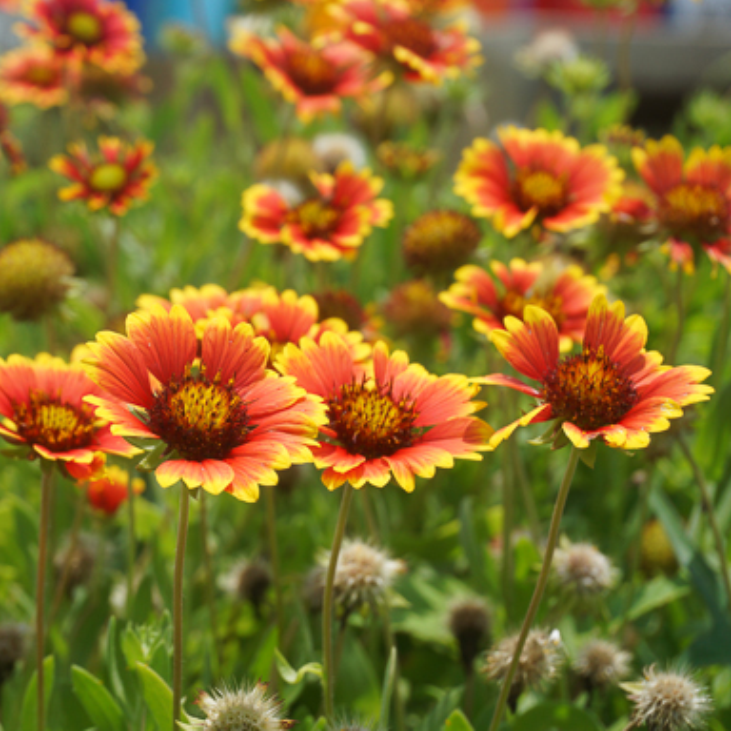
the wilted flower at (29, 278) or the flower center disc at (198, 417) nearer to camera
The flower center disc.
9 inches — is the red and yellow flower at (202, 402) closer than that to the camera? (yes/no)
No.
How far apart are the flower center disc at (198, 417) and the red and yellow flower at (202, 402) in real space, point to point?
0.2 inches.
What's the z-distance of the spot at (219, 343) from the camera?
13.7 inches.
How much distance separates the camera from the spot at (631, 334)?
13.9 inches.
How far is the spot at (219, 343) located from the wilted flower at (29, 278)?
6.5 inches.
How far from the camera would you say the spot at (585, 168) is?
19.0 inches.
